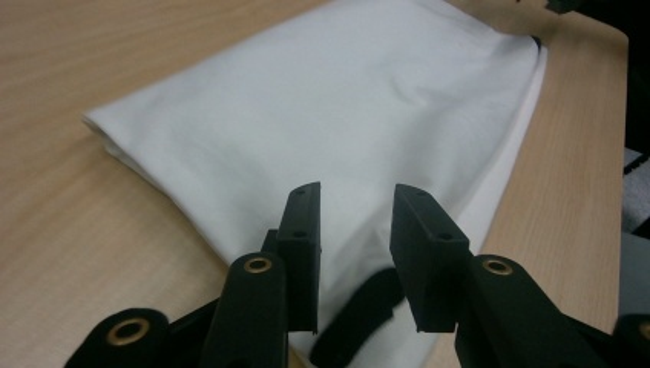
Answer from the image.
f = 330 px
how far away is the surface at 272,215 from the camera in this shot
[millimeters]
158 millimeters

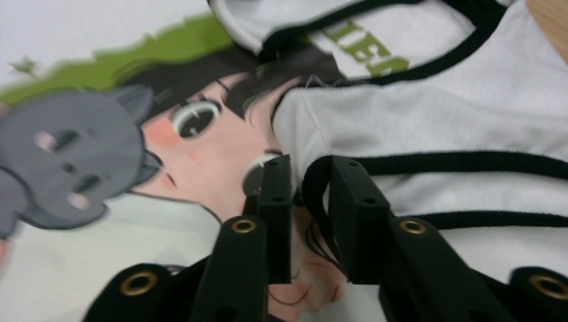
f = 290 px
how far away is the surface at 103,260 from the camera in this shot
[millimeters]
102 millimeters

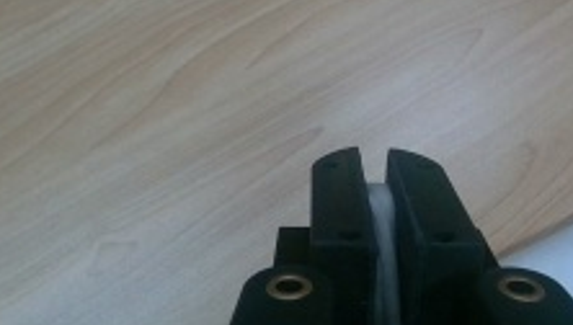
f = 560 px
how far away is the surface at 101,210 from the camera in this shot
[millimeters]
238 millimeters

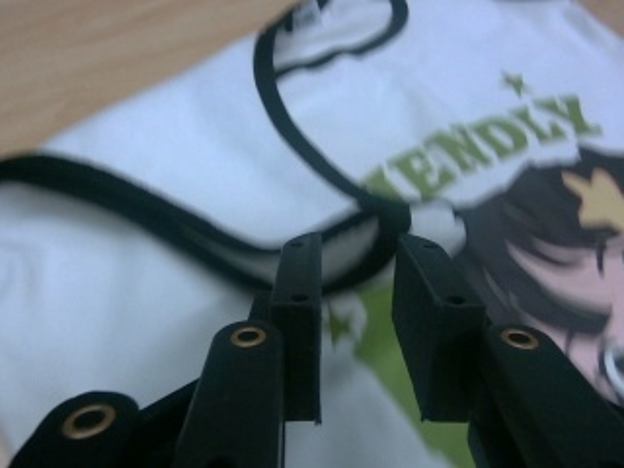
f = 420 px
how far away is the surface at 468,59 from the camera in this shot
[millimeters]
225 millimeters

